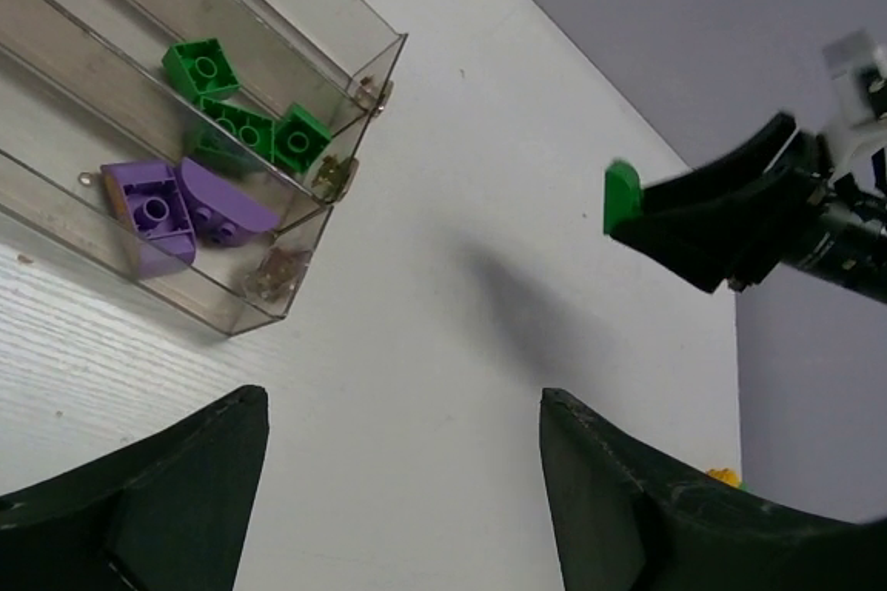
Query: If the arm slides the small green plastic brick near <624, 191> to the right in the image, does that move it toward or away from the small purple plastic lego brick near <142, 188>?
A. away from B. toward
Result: A
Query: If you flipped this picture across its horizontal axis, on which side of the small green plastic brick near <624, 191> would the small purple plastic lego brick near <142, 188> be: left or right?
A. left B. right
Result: A
